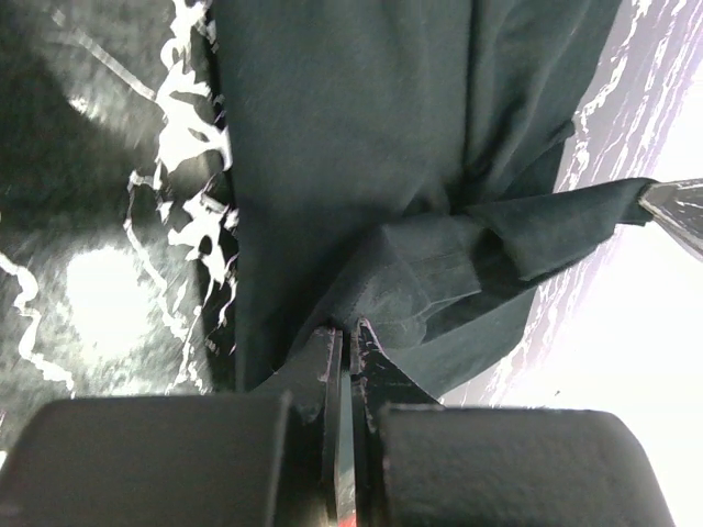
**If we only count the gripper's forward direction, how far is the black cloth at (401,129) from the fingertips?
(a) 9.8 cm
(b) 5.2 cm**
a

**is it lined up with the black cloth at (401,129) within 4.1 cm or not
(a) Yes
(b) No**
a

